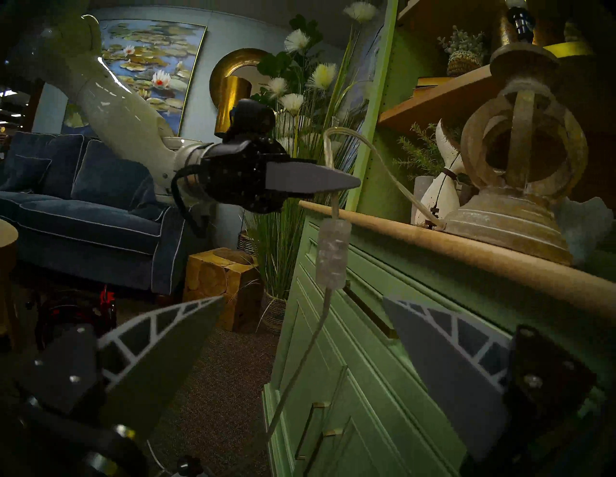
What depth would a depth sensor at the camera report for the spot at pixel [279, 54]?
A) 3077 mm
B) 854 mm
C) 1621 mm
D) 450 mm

C

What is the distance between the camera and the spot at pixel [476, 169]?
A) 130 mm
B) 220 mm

B

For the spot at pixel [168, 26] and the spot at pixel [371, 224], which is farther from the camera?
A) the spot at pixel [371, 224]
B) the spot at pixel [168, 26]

B

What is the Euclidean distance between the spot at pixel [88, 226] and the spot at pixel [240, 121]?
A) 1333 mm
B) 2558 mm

A

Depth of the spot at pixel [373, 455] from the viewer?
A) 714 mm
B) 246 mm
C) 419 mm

B

